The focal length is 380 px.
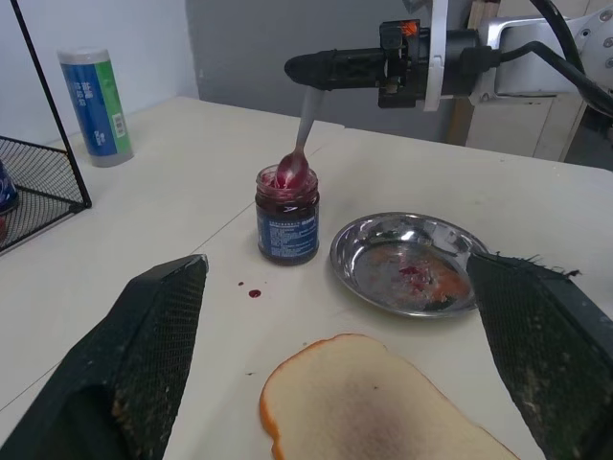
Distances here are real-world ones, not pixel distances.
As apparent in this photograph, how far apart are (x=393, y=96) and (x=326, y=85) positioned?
0.053m

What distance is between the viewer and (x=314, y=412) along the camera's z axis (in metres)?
0.226

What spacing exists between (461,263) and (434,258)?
0.078 ft

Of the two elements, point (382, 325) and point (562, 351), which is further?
point (382, 325)

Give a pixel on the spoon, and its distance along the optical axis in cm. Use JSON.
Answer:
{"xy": [298, 149], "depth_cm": 32.7}

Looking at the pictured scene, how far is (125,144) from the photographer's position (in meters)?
0.532

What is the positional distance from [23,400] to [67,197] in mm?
276

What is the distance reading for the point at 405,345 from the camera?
0.280m

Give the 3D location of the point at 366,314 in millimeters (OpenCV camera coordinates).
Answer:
(48, 65, 304)

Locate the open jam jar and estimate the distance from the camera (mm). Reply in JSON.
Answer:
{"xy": [287, 217], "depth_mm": 322}

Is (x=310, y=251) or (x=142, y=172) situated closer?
(x=310, y=251)

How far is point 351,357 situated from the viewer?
256mm

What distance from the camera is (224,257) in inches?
14.43

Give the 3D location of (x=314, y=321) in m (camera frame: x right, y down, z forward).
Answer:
(0.007, 0.069, 0.299)

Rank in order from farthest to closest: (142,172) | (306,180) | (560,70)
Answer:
(142,172), (306,180), (560,70)

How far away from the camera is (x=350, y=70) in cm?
27.7

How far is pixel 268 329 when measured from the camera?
293 millimetres

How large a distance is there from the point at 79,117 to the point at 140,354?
0.542m

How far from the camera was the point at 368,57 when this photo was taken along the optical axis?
26.7cm
